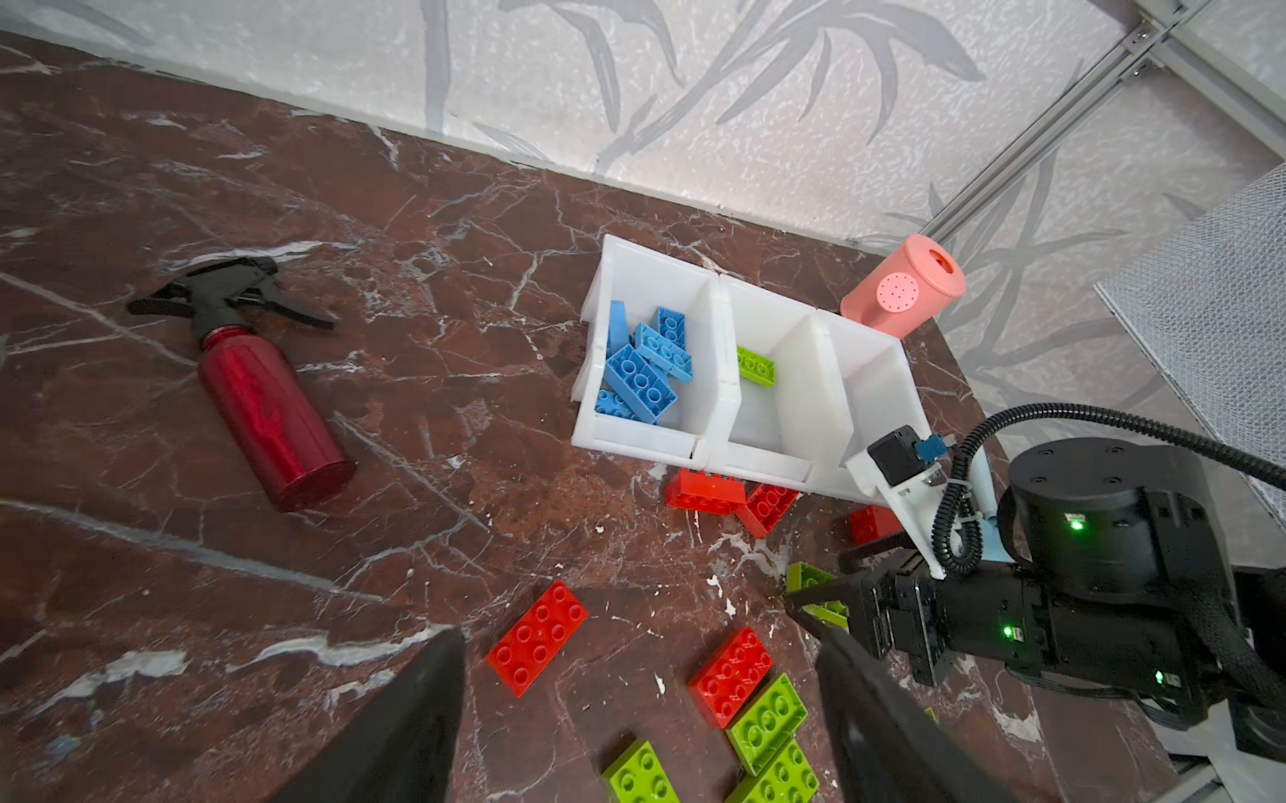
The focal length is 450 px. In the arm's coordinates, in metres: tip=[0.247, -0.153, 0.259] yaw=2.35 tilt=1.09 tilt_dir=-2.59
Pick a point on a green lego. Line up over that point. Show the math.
Green lego: at (783, 776)
Going straight down, the gripper lands at: (484, 698)
Gap right in the picture: about 0.207 m
Gap up in the picture: about -0.045 m
Picture right, in the arm's axes = (cos(yaw), sin(yaw)) = (cos(2.35), sin(2.35)) = (-0.703, 0.711)
Picture up, in the arm's axes = (-sin(yaw), cos(yaw)) = (-0.711, -0.703)
Move = gap right * picture right + gap up * picture up = 0.207 * (-0.703, 0.711) + (-0.045) * (-0.711, -0.703) = (-0.114, 0.179) m
Goal = tip + move = (0.247, -0.153) + (-0.114, 0.179) = (0.133, 0.026) m
Length of the move = sqrt((-0.114)^2 + 0.179^2) = 0.212 m
Lined up before moving (within 0.02 m)? 0.212 >= 0.02, so no
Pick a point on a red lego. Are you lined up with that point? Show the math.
Red lego: at (546, 626)
Going straight down, the gripper lands at: (484, 698)
Gap right in the picture: about 0.032 m
Gap up in the picture: about 0.038 m
Picture right, in the arm's axes = (cos(yaw), sin(yaw)) = (cos(2.35), sin(2.35)) = (-0.703, 0.711)
Picture up, in the arm's axes = (-sin(yaw), cos(yaw)) = (-0.711, -0.703)
Move = gap right * picture right + gap up * picture up = 0.032 * (-0.703, 0.711) + 0.038 * (-0.711, -0.703) = (-0.050, -0.004) m
Goal = tip + move = (0.247, -0.153) + (-0.050, -0.004) = (0.197, -0.157) m
Length of the move = sqrt((-0.050)^2 + (-0.004)^2) = 0.050 m
Lined up (within 0.02 m)? 0.050 >= 0.02, so no
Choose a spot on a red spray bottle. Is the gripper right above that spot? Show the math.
Red spray bottle: at (301, 464)
Going straight down, the gripper lands at: (484, 698)
Gap right in the picture: about -0.130 m
Gap up in the picture: about 0.112 m
Picture right, in the arm's axes = (cos(yaw), sin(yaw)) = (cos(2.35), sin(2.35)) = (-0.703, 0.711)
Picture up, in the arm's axes = (-sin(yaw), cos(yaw)) = (-0.711, -0.703)
Move = gap right * picture right + gap up * picture up = -0.130 * (-0.703, 0.711) + 0.112 * (-0.711, -0.703) = (0.012, -0.171) m
Goal = tip + move = (0.247, -0.153) + (0.012, -0.171) = (0.259, -0.324) m
Length of the move = sqrt(0.012^2 + (-0.171)^2) = 0.171 m
Lined up (within 0.02 m)? 0.171 >= 0.02, so no
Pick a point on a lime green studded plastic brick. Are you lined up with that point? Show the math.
Lime green studded plastic brick: at (774, 715)
Going straight down, the gripper lands at: (484, 698)
Gap right in the picture: about 0.212 m
Gap up in the picture: about -0.011 m
Picture right, in the arm's axes = (cos(yaw), sin(yaw)) = (cos(2.35), sin(2.35)) = (-0.703, 0.711)
Picture up, in the arm's axes = (-sin(yaw), cos(yaw)) = (-0.711, -0.703)
Move = gap right * picture right + gap up * picture up = 0.212 * (-0.703, 0.711) + (-0.011) * (-0.711, -0.703) = (-0.141, 0.158) m
Goal = tip + move = (0.247, -0.153) + (-0.141, 0.158) = (0.106, 0.005) m
Length of the move = sqrt((-0.141)^2 + 0.158^2) = 0.212 m
Lined up (within 0.02 m)? 0.212 >= 0.02, so no
